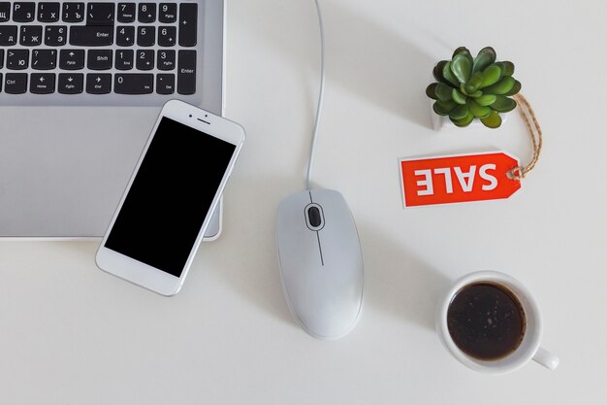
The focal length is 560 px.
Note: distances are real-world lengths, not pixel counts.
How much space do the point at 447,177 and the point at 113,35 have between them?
14.8 inches

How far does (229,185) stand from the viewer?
0.59 metres

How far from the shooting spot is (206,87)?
0.58m

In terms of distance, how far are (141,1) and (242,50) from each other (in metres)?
0.12

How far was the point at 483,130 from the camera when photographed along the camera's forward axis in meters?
0.60

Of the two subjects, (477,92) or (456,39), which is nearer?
(477,92)

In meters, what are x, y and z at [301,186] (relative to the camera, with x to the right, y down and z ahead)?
(0.00, -0.02, 0.59)

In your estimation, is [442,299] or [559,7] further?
[559,7]

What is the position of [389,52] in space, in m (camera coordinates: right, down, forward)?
(0.09, -0.16, 0.62)

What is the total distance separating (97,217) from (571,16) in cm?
55

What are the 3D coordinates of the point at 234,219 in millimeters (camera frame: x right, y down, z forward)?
(-73, 18, 584)

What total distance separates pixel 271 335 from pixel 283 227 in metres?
0.11

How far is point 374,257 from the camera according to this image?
22.9 inches

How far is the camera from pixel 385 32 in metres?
0.62

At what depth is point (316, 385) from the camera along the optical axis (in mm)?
562

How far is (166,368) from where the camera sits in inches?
22.2

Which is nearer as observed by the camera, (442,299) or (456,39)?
(442,299)

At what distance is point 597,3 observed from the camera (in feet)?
2.04

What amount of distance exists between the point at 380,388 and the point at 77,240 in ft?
1.12

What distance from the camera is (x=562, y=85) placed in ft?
1.99

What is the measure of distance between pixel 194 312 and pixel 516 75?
427 mm
